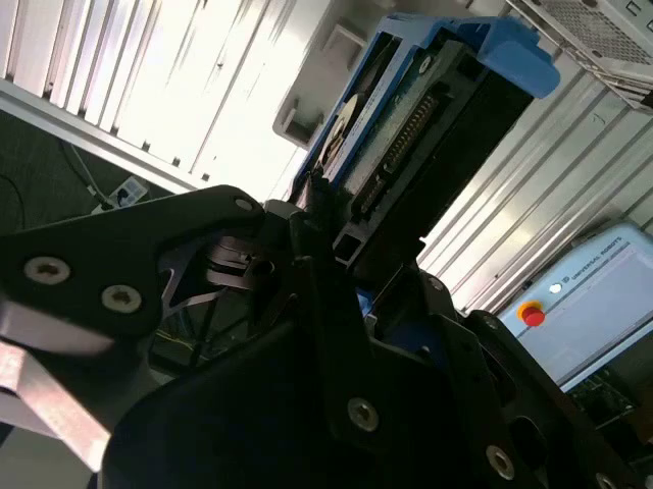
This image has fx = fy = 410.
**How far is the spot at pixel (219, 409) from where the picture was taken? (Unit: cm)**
6.2 cm

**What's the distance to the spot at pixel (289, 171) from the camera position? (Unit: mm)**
522 mm

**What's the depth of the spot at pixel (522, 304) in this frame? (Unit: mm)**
587 mm

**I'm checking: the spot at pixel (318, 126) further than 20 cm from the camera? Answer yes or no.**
yes

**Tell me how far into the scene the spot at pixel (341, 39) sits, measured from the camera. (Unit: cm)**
43.1 cm

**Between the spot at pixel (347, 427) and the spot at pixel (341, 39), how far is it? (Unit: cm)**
44.4 cm

